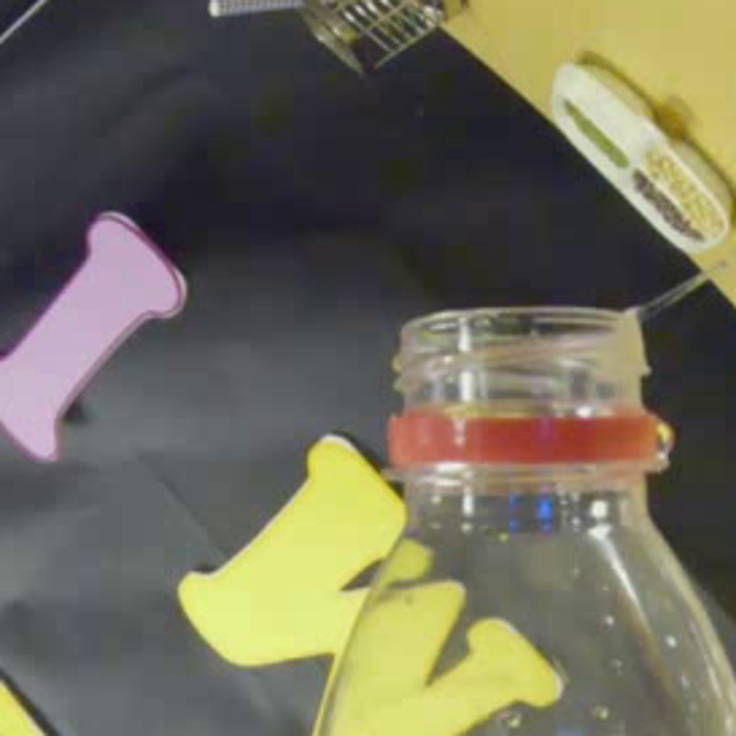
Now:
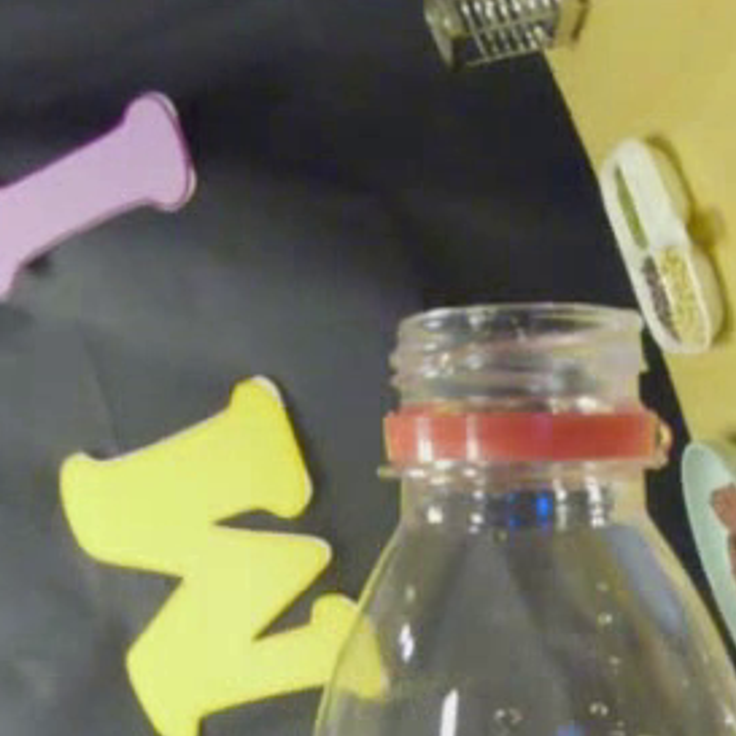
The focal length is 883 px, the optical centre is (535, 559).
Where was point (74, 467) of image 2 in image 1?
[189, 588]
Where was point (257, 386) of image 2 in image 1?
[328, 446]
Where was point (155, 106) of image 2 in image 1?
[113, 226]
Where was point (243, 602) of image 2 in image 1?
[414, 648]
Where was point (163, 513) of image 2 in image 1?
[289, 600]
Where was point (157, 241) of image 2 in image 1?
[173, 348]
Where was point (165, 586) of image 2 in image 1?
[320, 667]
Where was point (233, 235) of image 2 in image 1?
[241, 315]
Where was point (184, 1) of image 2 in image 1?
[90, 120]
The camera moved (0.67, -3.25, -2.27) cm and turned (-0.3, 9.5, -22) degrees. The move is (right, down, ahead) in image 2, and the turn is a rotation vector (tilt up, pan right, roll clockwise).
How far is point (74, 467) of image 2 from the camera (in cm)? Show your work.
In image 1: (189, 588)
Lens distortion: too large to triangulate
Depth ~ 81.3 cm
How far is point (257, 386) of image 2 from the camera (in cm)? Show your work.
In image 1: (328, 446)
Lens distortion: too large to triangulate
Depth ~ 78.3 cm
